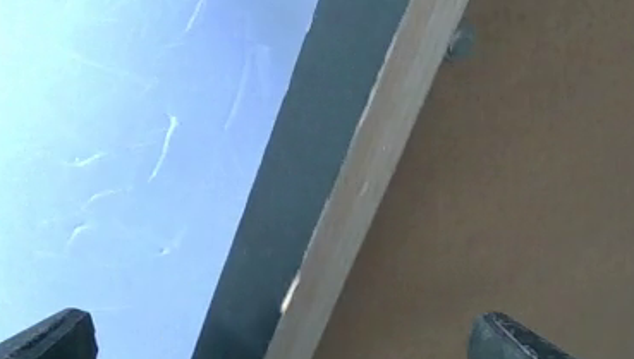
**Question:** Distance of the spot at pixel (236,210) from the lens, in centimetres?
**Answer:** 70 cm.

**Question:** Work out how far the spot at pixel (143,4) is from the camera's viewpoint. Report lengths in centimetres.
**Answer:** 60 cm.

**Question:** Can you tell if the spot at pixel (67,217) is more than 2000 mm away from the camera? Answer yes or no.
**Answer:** No.

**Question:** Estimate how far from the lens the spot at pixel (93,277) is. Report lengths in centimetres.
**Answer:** 64 cm.

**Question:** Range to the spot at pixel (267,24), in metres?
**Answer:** 0.67 m.

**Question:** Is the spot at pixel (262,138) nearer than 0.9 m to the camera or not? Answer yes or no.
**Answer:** Yes.

